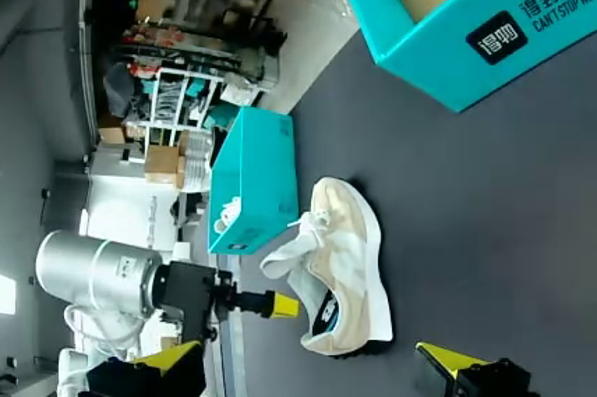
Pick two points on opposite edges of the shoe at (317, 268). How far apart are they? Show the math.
True size ≈ 16.0 cm
Opposite edges: (265, 275), (377, 261)
Apparent size = √((377 − 265)² + (275 − 261)²) = 113 px
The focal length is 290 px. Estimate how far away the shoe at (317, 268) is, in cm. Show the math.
Depth = focal length × true size ÷ apparent size = 290 × 16.0 ÷ 113 = 41.1 cm
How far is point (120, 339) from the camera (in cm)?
34.5
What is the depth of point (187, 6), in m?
3.331
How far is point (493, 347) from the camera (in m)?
0.257
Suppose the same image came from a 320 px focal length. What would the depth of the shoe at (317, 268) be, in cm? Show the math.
Depth = focal length × true size ÷ apparent size = 320 × 16.0 ÷ 113 = 45.3 cm
